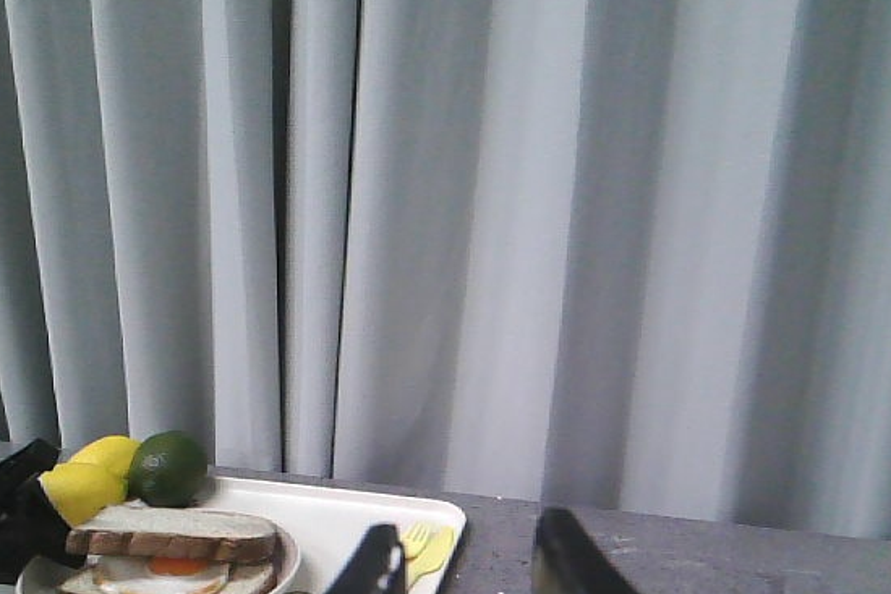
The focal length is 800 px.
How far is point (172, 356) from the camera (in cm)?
85.1
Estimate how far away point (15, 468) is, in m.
0.585
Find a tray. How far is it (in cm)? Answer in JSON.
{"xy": [328, 521], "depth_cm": 72.6}
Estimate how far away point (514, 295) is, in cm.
76.6
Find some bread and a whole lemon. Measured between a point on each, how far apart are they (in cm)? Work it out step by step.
Bread: at (127, 530), depth ≈ 57.6 cm
Whole lemon: at (80, 489), depth ≈ 67.2 cm
Gap across the image ≈ 8.0 cm
Depth gap = 67.2 - 57.6 = 9.6 cm
Straight-line distance = √(gap across the image² + depth gap²) = √(8.0² + 9.6²) = 12.5 cm
